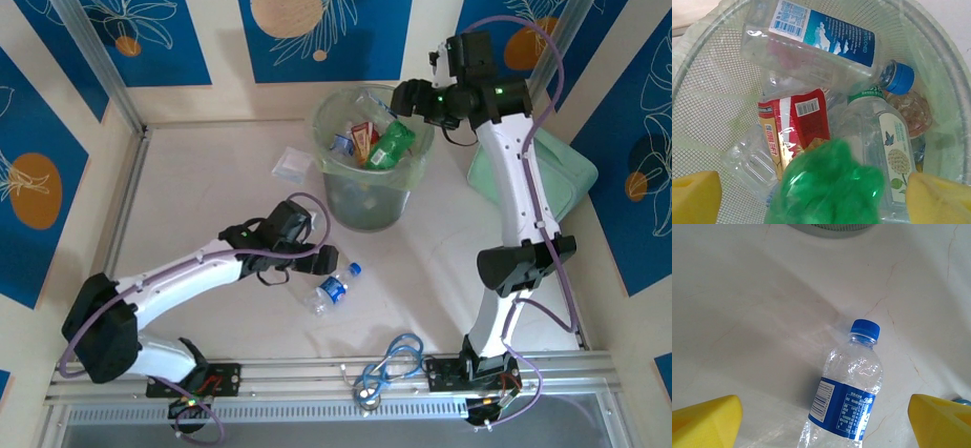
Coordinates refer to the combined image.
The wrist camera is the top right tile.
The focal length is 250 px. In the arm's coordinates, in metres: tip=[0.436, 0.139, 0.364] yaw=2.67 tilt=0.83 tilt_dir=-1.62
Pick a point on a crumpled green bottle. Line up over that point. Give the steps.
Crumpled green bottle: at (827, 196)
Spot straight below the gripper: (852, 177)
Offset right in the image: about -0.012 m
Offset up in the image: about -0.010 m
Image right, in the arm's axes = (cos(yaw), sin(yaw)) = (cos(2.67), sin(2.67)) = (-0.891, 0.454)
Image up, in the arm's axes = (-sin(yaw), cos(yaw)) = (-0.454, -0.891)
Move = offset right * image right + offset up * image up = -0.012 * (-0.891, 0.454) + (-0.010) * (-0.454, -0.891) = (0.015, 0.003) m
Goal = tip + move = (0.436, 0.139) + (0.015, 0.003) = (0.451, 0.142) m
Length of the move = sqrt(0.015^2 + 0.003^2) = 0.015 m
Lined up before the move (within 0.02 m)? 0.015 < 0.02, so yes
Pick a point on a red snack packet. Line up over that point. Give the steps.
Red snack packet: at (795, 122)
Spot straight below the gripper: (852, 177)
Offset right in the image: about -0.058 m
Offset up in the image: about 0.040 m
Image right, in the arm's axes = (cos(yaw), sin(yaw)) = (cos(2.67), sin(2.67)) = (-0.891, 0.454)
Image up, in the arm's axes = (-sin(yaw), cos(yaw)) = (-0.454, -0.891)
Move = offset right * image right + offset up * image up = -0.058 * (-0.891, 0.454) + 0.040 * (-0.454, -0.891) = (0.034, -0.062) m
Goal = tip + move = (0.436, 0.139) + (0.034, -0.062) = (0.470, 0.077) m
Length of the move = sqrt(0.034^2 + (-0.062)^2) = 0.071 m
Lined up before the move (within 0.02 m)? 0.071 >= 0.02, so no
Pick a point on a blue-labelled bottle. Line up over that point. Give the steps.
Blue-labelled bottle: at (824, 39)
Spot straight below the gripper: (852, 177)
Offset right in the image: about -0.025 m
Offset up in the image: about 0.100 m
Image right, in the arm's axes = (cos(yaw), sin(yaw)) = (cos(2.67), sin(2.67)) = (-0.891, 0.454)
Image up, in the arm's axes = (-sin(yaw), cos(yaw)) = (-0.454, -0.891)
Move = offset right * image right + offset up * image up = -0.025 * (-0.891, 0.454) + 0.100 * (-0.454, -0.891) = (-0.023, -0.100) m
Goal = tip + move = (0.436, 0.139) + (-0.023, -0.100) = (0.413, 0.039) m
Length of the move = sqrt((-0.023)^2 + (-0.100)^2) = 0.103 m
Lined up before the move (within 0.02 m)? 0.103 >= 0.02, so no
